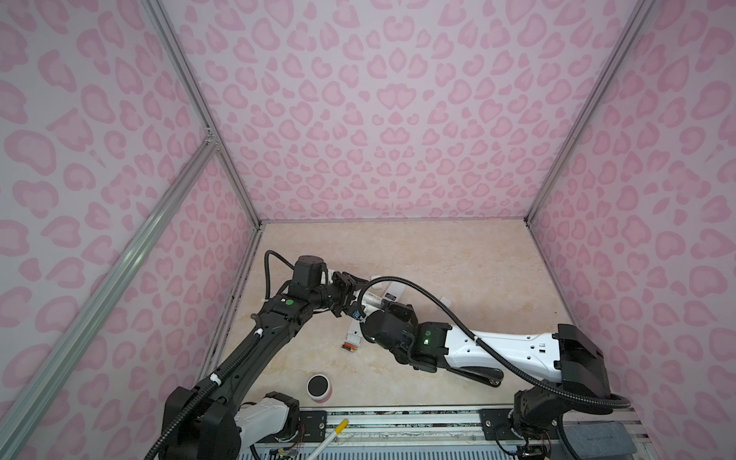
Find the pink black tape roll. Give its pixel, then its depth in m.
(319, 387), 0.766 m
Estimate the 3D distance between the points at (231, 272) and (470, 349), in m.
0.925
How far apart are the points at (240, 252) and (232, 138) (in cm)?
43.3
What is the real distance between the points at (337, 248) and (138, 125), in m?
0.680
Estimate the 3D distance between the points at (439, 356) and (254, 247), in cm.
92.2
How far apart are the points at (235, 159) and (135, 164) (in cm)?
38.2
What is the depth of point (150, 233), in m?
0.661
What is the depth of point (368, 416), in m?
0.778
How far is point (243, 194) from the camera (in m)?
1.119
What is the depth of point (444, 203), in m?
1.207
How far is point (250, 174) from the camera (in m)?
1.078
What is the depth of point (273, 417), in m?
0.598
